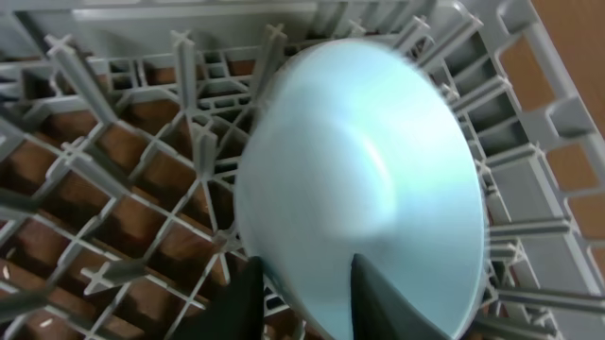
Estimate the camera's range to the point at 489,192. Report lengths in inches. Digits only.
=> 11.4
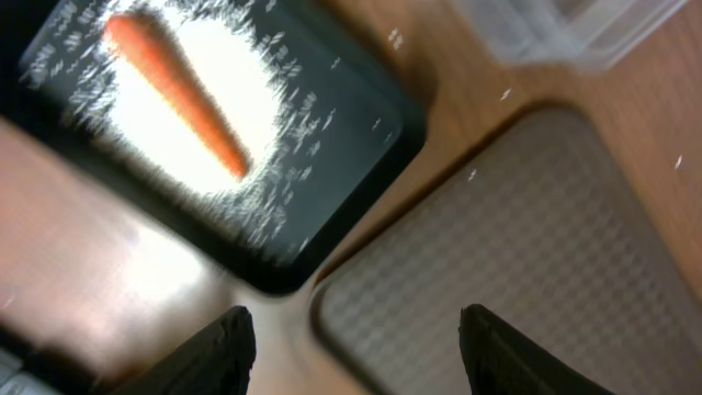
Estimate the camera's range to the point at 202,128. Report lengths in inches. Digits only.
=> 10.6
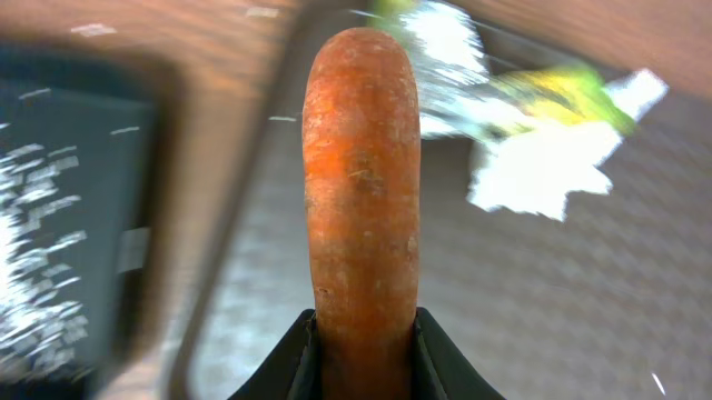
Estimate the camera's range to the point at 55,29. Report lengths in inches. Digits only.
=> 8.5
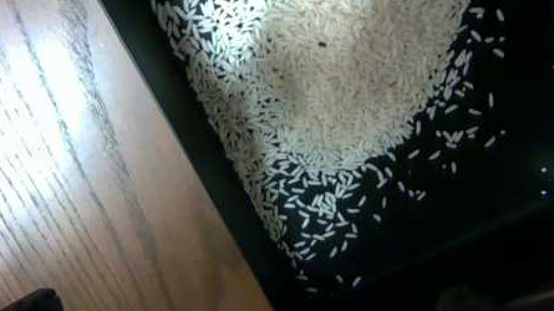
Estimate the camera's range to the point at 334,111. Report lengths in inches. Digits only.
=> 7.6
